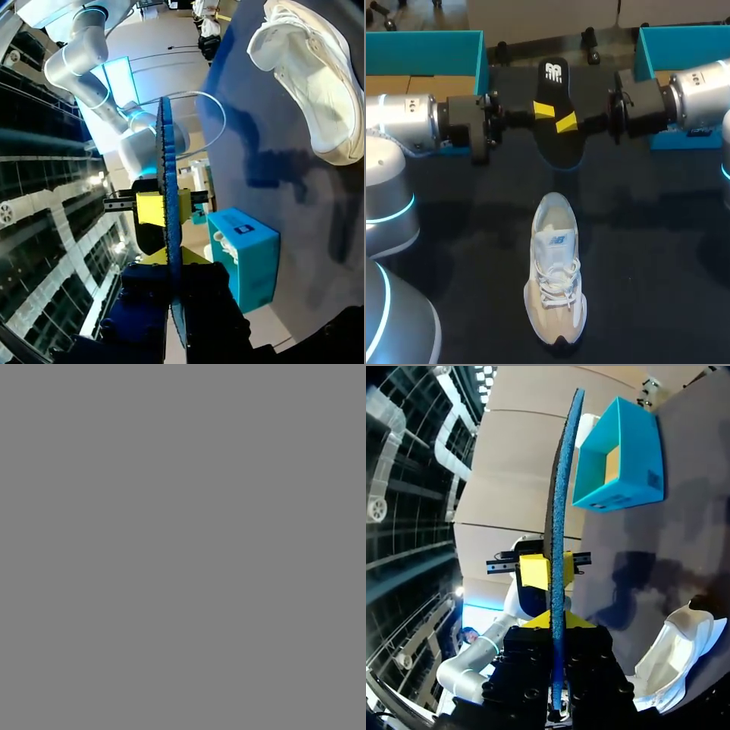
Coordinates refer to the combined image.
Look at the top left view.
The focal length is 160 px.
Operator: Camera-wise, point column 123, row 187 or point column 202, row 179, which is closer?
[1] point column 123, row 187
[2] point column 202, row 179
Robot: 2
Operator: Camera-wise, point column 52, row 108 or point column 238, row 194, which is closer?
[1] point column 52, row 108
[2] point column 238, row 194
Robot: 2
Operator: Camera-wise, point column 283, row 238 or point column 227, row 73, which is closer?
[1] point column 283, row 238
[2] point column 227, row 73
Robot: 1
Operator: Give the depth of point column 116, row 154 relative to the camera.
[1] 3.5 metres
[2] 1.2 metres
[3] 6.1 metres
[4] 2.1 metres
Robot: 4
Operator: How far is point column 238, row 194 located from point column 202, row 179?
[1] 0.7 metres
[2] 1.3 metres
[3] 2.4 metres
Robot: 2
